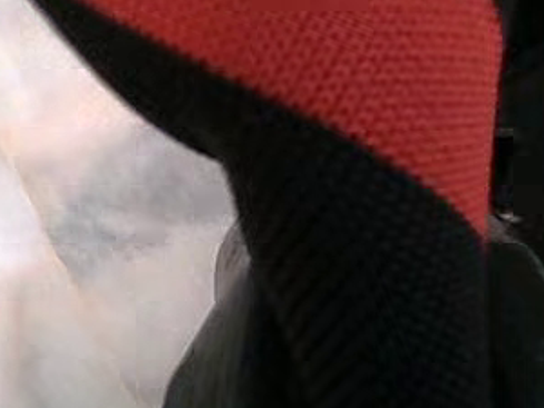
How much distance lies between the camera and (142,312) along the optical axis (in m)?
0.80

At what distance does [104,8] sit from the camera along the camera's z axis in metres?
0.06

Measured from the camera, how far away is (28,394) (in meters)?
0.77

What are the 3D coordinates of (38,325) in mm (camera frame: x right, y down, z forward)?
(-256, 133, 796)

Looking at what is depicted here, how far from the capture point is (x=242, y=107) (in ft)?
0.18

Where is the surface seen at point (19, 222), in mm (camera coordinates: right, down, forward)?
(-292, 21, 836)

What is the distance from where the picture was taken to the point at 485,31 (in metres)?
0.06

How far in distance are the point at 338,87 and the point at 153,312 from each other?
76.6 cm

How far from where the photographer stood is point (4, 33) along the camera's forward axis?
0.92 meters

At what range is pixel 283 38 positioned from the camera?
0.05 metres

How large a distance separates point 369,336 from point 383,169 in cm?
1.3

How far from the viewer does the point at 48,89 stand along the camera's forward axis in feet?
2.93

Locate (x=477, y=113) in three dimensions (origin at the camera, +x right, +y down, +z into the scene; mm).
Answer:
(17, -8, 62)

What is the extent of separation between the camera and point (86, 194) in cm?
84.5

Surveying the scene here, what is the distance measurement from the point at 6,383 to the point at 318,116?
2.633 ft
